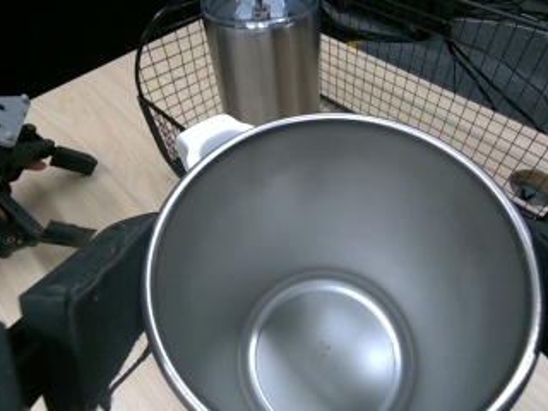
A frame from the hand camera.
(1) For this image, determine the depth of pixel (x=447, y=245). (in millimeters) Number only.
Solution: 93
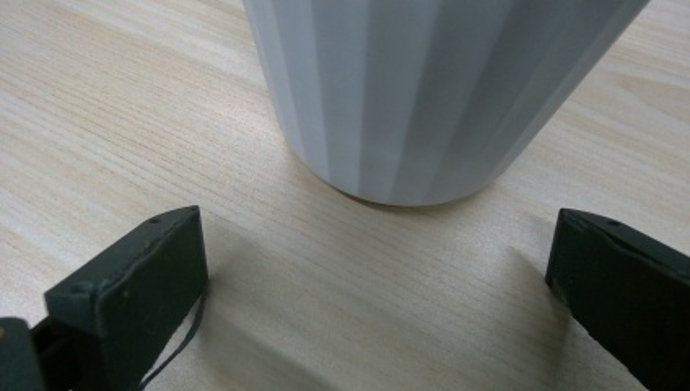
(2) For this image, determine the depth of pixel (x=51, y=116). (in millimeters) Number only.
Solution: 126
